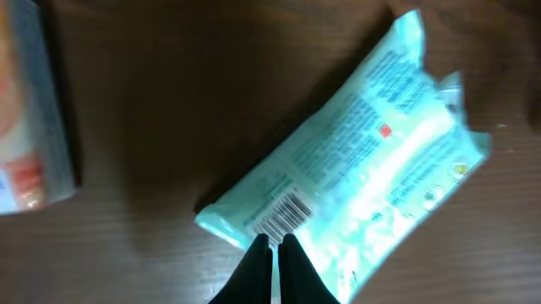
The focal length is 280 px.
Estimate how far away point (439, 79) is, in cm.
15.1
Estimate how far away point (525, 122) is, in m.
0.169
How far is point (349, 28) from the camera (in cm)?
13.6
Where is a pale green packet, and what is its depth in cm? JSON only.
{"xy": [374, 160], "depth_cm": 11.7}
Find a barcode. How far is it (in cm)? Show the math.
Position in the image: (290, 214)
Opposite edges: (271, 208), (293, 231)
Size in the image = √((293 - 271)² + (231 - 208)²) = 32 px
Physical size ≈ 1.3 cm
Distance from the camera = focal length · physical size / size in the image = 280 · 1.3 / 32 = 11.4 cm
